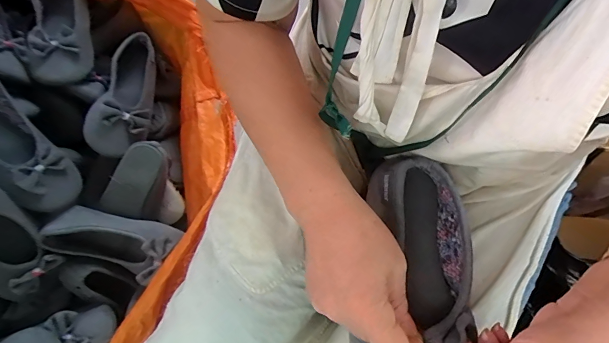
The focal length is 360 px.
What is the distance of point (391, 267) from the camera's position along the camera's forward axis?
0.255 metres

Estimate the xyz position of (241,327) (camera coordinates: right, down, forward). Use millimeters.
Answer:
(-54, 132, 308)

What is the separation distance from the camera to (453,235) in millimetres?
328

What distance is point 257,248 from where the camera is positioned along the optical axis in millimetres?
325

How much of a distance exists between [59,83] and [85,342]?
16.44 inches

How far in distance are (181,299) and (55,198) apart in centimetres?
35.1

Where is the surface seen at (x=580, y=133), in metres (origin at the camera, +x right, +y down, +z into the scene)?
(0.153, -0.021, 0.202)

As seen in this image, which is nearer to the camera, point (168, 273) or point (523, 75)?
point (523, 75)

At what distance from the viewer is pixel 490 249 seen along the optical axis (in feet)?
1.117

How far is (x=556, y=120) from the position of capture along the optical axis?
0.670 ft

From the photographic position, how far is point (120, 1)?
0.771 meters

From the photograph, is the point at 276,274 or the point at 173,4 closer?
the point at 276,274

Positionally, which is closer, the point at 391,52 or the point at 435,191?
the point at 391,52

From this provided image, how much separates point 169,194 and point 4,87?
0.293m

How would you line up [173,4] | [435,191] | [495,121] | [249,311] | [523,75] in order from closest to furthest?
1. [523,75]
2. [495,121]
3. [249,311]
4. [435,191]
5. [173,4]

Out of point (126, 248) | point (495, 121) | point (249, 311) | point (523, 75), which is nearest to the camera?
point (523, 75)

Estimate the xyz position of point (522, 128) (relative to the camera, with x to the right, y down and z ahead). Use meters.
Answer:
(0.133, -0.026, 0.222)

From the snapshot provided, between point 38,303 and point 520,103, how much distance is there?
70.3 cm

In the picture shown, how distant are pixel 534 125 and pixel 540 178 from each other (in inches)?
6.78

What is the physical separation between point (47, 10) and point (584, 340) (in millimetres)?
913

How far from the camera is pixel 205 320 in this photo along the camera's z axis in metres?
0.308

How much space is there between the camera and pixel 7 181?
1.653ft

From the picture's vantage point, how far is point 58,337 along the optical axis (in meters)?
0.527
